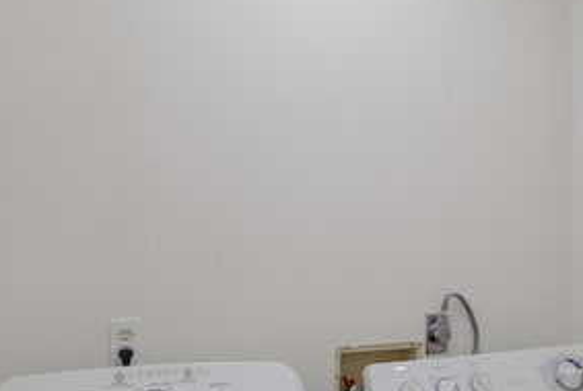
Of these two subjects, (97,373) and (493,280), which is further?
(493,280)

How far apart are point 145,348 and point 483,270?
3.42 ft

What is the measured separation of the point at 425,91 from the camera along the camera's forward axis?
1.50 m

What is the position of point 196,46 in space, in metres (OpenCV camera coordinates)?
(-0.24, -0.38, 1.31)

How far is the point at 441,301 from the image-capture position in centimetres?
143

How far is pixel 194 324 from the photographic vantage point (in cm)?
122

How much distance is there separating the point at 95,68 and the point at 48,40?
0.39 ft

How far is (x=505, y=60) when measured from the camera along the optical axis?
1.60 metres

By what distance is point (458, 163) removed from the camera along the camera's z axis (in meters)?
1.50

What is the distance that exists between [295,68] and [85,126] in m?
0.57

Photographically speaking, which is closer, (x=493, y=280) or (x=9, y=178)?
(x=9, y=178)

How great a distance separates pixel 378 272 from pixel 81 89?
0.92 metres

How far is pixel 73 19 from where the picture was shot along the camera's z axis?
124 cm

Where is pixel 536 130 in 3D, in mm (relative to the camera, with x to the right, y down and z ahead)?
(828, -205, 1609)

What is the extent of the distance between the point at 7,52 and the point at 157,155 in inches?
15.8

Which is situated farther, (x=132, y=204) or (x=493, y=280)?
(x=493, y=280)

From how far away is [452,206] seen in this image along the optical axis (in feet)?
4.84

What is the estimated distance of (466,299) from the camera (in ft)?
4.78

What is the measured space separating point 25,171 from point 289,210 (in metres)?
0.65

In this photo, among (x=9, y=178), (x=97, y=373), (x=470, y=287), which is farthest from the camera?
(x=470, y=287)

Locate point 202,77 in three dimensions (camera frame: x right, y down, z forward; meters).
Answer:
(-0.23, -0.30, 1.31)

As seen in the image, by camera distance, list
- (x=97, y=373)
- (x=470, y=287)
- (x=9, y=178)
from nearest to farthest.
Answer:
(x=97, y=373), (x=9, y=178), (x=470, y=287)

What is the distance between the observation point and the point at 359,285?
1366mm
